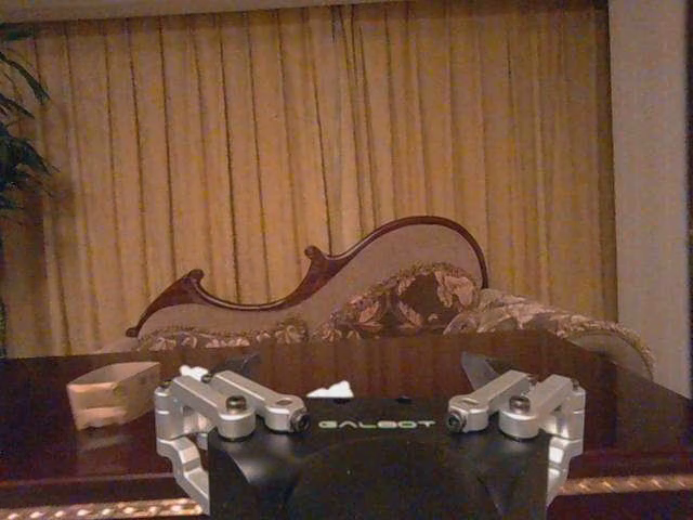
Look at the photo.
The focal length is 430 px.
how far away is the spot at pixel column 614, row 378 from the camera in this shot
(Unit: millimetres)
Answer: 544 mm
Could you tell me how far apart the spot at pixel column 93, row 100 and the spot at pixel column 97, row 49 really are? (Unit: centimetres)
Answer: 29.4 cm
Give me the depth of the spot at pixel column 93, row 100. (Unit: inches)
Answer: 96.9 in
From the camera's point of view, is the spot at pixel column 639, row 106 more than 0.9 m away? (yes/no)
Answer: yes
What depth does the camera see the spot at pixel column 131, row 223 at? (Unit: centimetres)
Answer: 250.9 cm
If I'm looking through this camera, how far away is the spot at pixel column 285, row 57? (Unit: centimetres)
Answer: 245.3 cm
